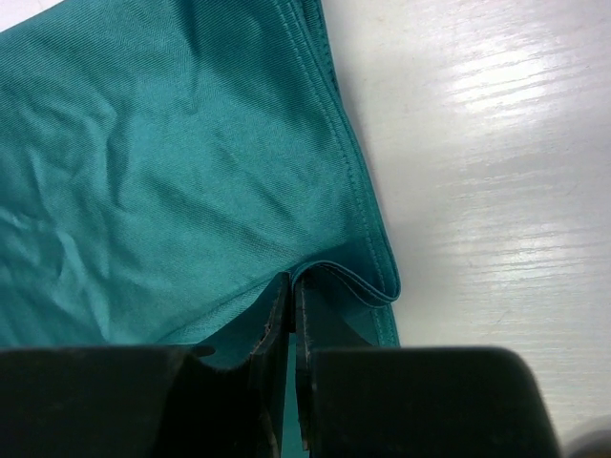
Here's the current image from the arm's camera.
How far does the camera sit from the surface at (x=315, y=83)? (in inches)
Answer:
5.4 in
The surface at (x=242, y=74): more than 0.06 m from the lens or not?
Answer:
Yes
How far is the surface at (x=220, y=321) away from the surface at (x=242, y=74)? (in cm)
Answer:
11.4 cm
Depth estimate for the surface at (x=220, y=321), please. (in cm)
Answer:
18.6 cm
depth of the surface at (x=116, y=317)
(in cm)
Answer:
19.9 cm
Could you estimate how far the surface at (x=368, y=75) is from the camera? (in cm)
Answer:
13.3 cm
